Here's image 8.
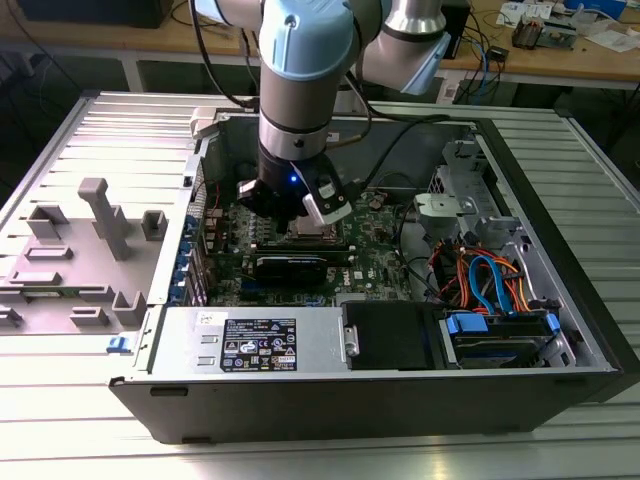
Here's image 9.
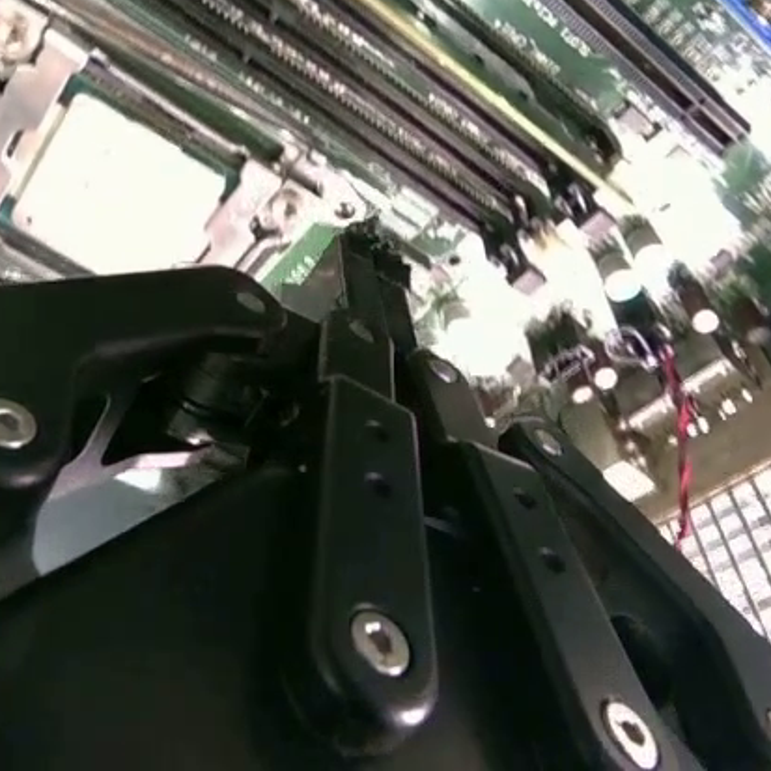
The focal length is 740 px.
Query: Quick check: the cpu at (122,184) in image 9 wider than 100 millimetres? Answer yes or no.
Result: no
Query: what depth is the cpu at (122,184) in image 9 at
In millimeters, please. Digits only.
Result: 170
